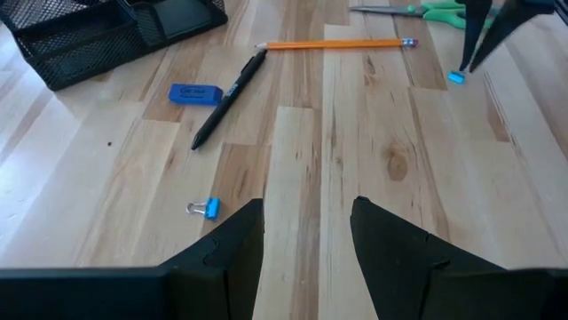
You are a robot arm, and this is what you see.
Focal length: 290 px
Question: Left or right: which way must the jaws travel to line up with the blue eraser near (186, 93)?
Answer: The blue eraser near (186, 93)? left.

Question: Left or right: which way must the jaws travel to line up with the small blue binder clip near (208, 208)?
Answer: The small blue binder clip near (208, 208)? left.

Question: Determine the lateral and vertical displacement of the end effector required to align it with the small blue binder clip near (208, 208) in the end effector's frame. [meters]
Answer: The gripper should go 0.069m left and 0.050m down.

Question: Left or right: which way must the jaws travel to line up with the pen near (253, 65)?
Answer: The pen near (253, 65)? left.

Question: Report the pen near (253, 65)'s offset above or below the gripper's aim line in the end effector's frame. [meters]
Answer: Move 0.048m up.

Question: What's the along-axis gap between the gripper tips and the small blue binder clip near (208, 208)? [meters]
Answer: The small blue binder clip near (208, 208): 0.093m.

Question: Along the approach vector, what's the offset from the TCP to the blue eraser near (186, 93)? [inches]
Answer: The blue eraser near (186, 93) is 7.1in ahead.

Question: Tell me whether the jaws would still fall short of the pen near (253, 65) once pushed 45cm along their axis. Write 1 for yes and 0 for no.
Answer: 0

